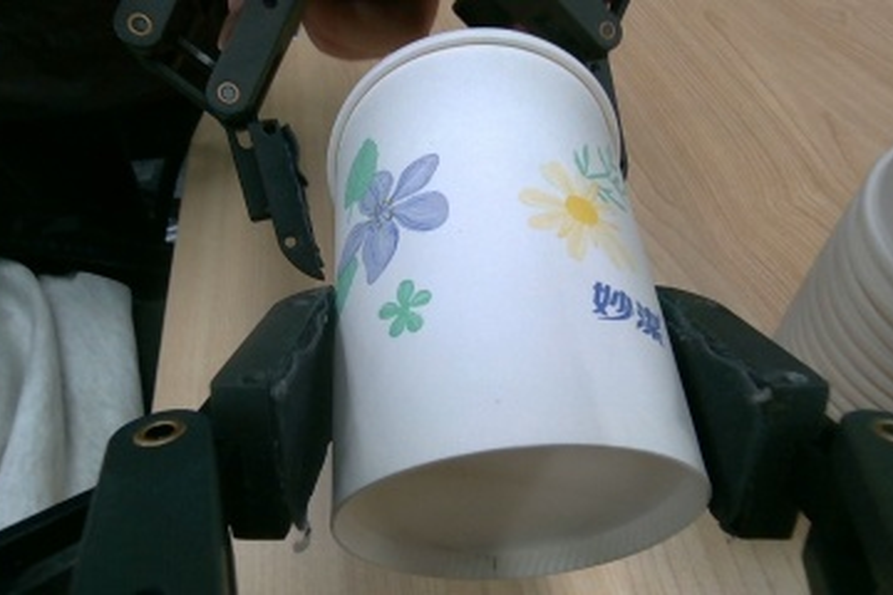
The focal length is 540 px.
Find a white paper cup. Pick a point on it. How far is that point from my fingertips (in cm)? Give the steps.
Where the fingertips would meet: pixel (490, 328), depth ~ 11.2 cm
White paper cup: pixel (519, 469), depth ~ 6.9 cm
Forward = object depth - fingertip depth = 6.9 - 11.2 = -4.3 cm
Right of the fingertips ~ 0.0 cm
Down from the fingertips ~ 1.6 cm
Total distance = sqrt(forward**2 + right**2 + down**2) = sqrt((-4.3)**2 + 0.0**2 + 1.6**2) = 4.6 cm
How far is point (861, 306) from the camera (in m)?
0.115
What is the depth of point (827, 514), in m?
0.065
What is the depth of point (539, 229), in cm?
8.0
